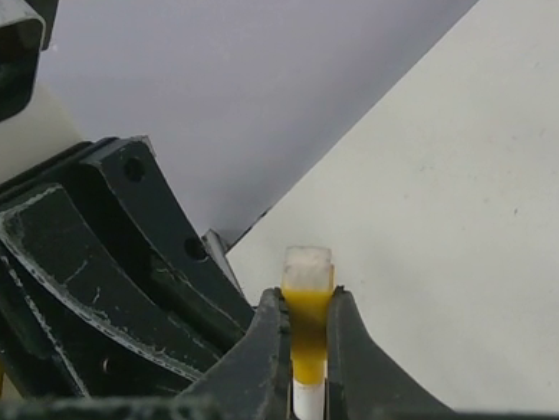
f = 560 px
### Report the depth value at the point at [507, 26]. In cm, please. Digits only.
63.8

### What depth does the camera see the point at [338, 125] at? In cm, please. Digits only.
81.9

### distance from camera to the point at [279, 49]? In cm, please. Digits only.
74.2

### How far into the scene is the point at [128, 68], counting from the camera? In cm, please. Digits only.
69.2

